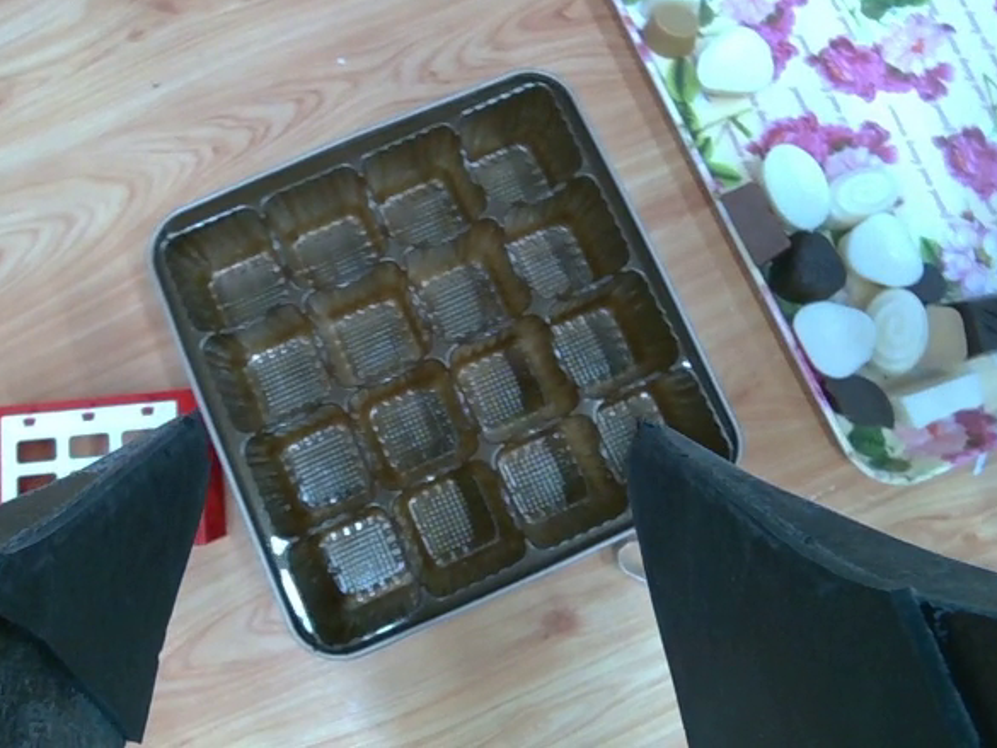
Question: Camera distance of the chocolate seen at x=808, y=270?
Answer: About 12.7 inches.

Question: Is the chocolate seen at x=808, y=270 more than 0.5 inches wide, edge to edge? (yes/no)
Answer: Yes.

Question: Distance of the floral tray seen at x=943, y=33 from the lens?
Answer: About 13.9 inches.

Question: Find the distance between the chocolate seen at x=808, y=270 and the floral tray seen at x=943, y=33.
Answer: About 5.8 inches.

